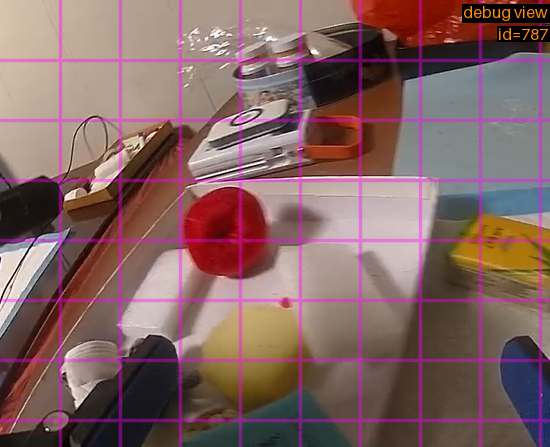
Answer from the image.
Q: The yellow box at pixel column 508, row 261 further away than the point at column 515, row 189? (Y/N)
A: N.
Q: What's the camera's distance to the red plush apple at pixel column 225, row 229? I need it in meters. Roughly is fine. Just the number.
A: 0.30
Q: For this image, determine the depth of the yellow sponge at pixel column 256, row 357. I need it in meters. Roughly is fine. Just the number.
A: 0.21
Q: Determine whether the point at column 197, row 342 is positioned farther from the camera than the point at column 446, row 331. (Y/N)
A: Y.
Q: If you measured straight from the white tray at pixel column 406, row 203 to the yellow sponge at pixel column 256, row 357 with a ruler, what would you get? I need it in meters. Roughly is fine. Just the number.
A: 0.16
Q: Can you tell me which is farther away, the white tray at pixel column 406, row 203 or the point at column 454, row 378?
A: white tray at pixel column 406, row 203
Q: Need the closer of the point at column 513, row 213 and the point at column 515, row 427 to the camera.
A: point at column 515, row 427
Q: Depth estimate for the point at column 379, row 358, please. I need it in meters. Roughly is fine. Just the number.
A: 0.21
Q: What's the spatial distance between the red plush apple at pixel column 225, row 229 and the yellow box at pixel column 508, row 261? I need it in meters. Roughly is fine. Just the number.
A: 0.20
